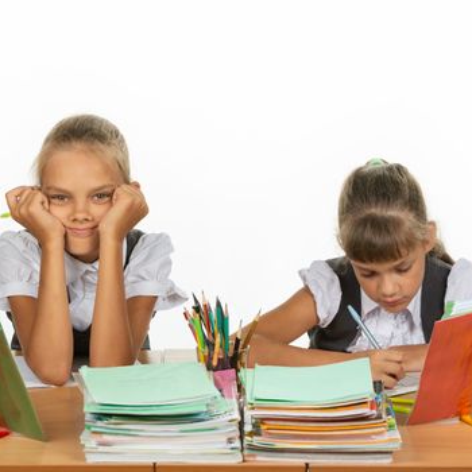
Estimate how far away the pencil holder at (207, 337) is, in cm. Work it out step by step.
Opposite edges: (201, 294), (217, 370)
Real size parallel to the image plane ≈ 10.9 cm
Apparent size = sqrt((217 - 201)^2 + (370 - 294)^2) = 78 px
Focal length ≈ 1770 px
Distance = focal length * real size / apparent size = 1770 * 10.9 / 78 = 247.3 cm
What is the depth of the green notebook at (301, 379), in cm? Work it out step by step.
Opposite edges: (245, 388), (372, 379)
Real size parallel to the image plane ≈ 17.3 cm
Apparent size = sqrt((372 - 245)^2 + (388 - 379)^2) = 127 px
Distance = focal length * real size / apparent size = 1770 * 17.3 / 127 = 241.1 cm
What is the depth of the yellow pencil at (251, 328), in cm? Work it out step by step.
Opposite edges: (260, 311), (242, 349)
Real size parallel to the image plane ≈ 6.1 cm
Apparent size = sqrt((260 - 242)^2 + (349 - 311)^2) = 42 px
Distance = focal length * real size / apparent size = 1770 * 6.1 / 42 = 257.1 cm
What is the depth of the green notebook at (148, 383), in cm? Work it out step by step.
Opposite edges: (83, 389), (213, 381)
Real size parallel to the image plane ≈ 17.6 cm
Apparent size = sqrt((213 - 83)^2 + (389 - 381)^2) = 130 px
Distance = focal length * real size / apparent size = 1770 * 17.6 / 130 = 239.6 cm
